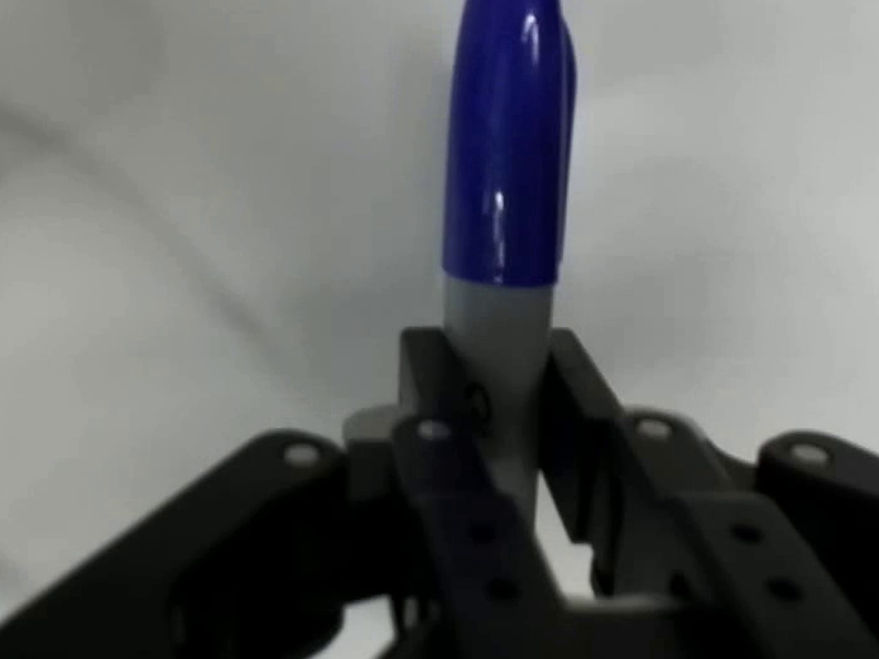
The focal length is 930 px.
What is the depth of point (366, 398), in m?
0.221
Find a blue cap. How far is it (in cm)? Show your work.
Pixel: (515, 51)
Edge pixels: (452, 116), (571, 126)
Apparent size = sqrt((571 - 452)**2 + (126 - 116)**2) = 119 px
True size ~ 1.8 cm
Distance = focal length * true size / apparent size = 930 * 1.8 / 119 = 14.1 cm
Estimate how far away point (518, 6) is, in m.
0.135
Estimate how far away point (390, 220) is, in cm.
20.5
